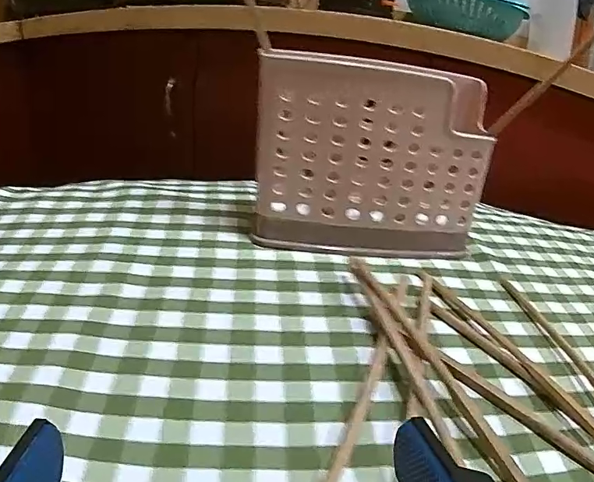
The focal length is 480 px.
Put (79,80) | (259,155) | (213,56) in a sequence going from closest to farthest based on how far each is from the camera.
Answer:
(259,155) < (213,56) < (79,80)

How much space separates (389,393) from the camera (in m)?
0.240

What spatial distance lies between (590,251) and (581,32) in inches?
33.97

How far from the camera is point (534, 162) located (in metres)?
0.675

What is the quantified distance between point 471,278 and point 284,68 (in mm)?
212

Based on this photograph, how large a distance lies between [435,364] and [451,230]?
152 mm

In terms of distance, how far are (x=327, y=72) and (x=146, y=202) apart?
0.688ft

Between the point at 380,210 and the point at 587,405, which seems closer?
the point at 587,405

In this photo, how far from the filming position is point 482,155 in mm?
357

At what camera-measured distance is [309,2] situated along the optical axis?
1088 millimetres

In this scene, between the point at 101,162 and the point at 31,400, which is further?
the point at 101,162

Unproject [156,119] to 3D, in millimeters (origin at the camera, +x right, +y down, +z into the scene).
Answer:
(-232, -211, 774)

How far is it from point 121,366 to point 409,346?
16.3cm

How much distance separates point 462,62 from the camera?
63.7cm

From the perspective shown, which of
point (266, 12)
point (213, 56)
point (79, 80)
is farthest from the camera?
point (79, 80)

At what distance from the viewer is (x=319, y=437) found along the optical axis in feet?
0.681

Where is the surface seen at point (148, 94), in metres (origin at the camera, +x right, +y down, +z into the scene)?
(-0.241, -0.252, 0.757)

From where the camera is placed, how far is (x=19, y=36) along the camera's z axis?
72.9cm

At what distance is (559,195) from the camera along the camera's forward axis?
0.687m

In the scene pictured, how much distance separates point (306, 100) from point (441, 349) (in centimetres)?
18.5

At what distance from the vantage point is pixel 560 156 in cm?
66.1

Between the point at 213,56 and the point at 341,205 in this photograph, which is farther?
the point at 213,56

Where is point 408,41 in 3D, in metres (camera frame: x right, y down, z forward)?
(0.163, -0.284, 0.632)
